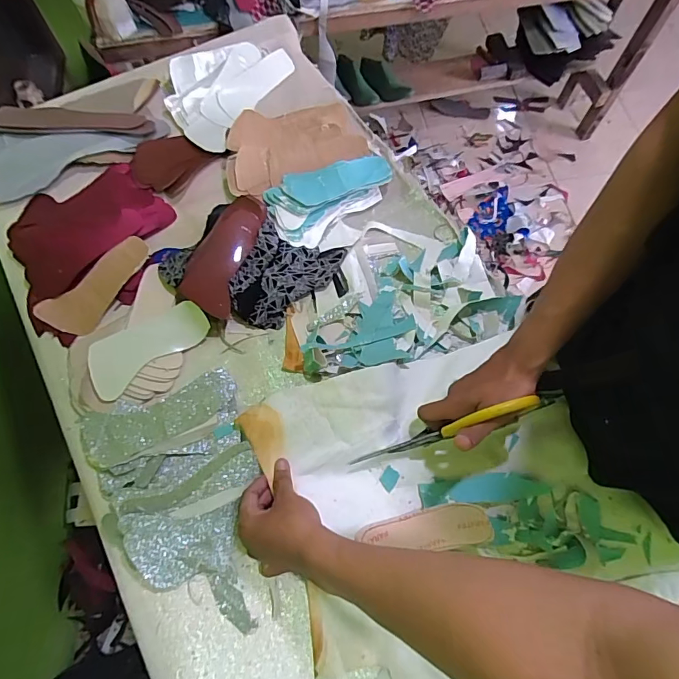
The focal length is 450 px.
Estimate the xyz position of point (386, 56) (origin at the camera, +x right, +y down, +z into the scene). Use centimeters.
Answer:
(18.0, -108.7, 171.2)

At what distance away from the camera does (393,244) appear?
0.674 metres

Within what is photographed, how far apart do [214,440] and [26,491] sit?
85.2 cm

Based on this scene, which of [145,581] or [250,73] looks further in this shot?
[250,73]

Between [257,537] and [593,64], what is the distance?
1883 millimetres

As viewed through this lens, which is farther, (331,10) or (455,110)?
(455,110)

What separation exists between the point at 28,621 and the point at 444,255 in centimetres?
121.4

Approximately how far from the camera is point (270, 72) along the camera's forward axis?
790mm

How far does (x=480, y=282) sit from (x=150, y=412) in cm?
47.9

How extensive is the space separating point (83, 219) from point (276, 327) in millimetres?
326

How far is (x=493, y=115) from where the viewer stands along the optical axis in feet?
6.033

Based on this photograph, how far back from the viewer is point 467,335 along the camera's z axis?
0.610 metres

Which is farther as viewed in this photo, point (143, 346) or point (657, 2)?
point (657, 2)

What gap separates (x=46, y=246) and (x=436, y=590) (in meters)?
0.647

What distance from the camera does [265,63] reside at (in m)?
0.787

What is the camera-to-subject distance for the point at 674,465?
37.7cm

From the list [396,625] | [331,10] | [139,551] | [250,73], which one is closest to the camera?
[396,625]

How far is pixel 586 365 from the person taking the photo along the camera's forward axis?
43.2 centimetres

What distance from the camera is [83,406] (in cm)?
55.7

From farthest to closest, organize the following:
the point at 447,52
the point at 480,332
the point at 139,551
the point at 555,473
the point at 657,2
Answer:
1. the point at 447,52
2. the point at 657,2
3. the point at 480,332
4. the point at 555,473
5. the point at 139,551

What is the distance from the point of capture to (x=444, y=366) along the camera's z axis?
1.897 feet

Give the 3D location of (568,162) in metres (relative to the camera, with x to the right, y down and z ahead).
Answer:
(0.873, -0.675, 1.702)

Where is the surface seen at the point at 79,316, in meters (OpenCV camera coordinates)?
(-0.356, -0.031, 0.610)
